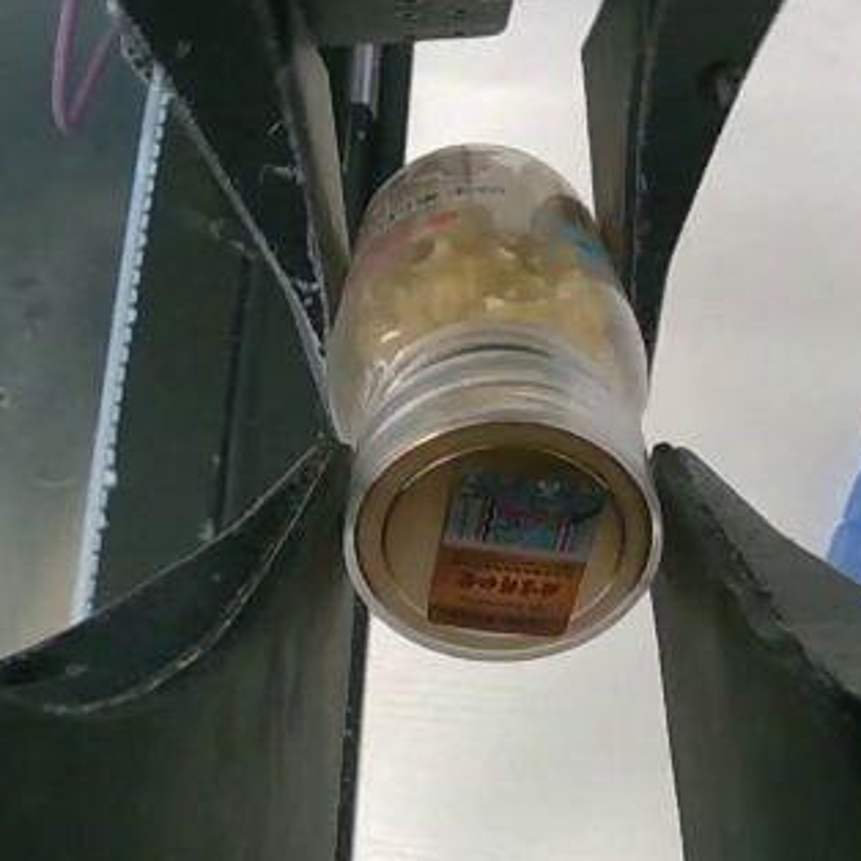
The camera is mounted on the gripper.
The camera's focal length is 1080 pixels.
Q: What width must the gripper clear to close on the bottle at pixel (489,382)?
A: 49 mm
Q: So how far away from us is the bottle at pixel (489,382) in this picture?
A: 133 mm
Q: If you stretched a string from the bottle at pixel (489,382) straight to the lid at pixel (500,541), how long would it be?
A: 20 mm
